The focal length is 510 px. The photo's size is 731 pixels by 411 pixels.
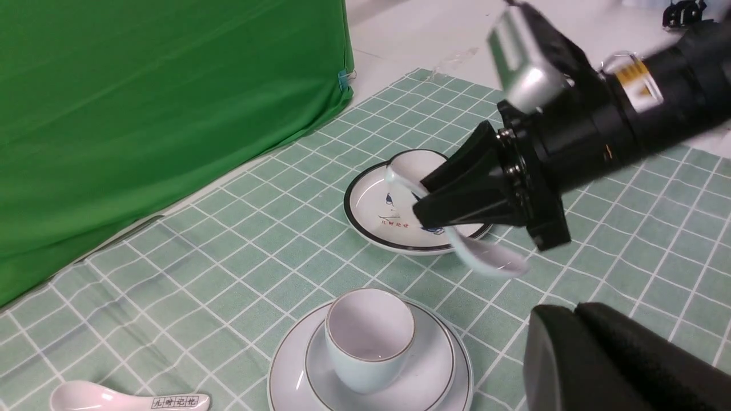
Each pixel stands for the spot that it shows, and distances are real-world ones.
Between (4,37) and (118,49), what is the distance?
0.369ft

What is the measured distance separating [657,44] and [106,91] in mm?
985

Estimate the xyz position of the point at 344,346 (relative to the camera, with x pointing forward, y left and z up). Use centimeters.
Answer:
(40.4, 1.8, -10.5)

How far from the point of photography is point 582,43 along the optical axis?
3.419 ft

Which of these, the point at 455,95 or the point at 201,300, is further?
the point at 455,95

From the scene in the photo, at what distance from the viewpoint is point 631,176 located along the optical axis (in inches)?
27.55

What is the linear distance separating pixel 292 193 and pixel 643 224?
443 millimetres

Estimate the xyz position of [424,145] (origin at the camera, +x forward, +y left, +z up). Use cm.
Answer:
(78.3, -8.6, 10.1)

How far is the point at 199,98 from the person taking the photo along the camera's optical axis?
0.68m

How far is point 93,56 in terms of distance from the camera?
1.828ft

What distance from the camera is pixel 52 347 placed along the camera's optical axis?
51.8 cm

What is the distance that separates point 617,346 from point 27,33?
1.919 ft

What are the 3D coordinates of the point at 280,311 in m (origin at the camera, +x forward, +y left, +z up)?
(0.545, 0.091, -0.105)

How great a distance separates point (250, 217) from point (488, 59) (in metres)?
0.60

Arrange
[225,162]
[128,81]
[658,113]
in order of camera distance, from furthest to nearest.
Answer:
[225,162]
[128,81]
[658,113]

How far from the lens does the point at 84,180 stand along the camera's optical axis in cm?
60.0

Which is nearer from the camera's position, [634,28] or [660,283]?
[660,283]

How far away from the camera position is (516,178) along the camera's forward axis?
0.32 m

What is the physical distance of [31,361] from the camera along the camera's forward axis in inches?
19.97

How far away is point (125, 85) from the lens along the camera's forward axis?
1.960ft

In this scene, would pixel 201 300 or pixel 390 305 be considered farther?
pixel 201 300

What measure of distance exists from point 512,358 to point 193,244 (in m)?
0.39

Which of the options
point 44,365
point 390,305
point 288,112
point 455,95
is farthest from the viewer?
point 455,95
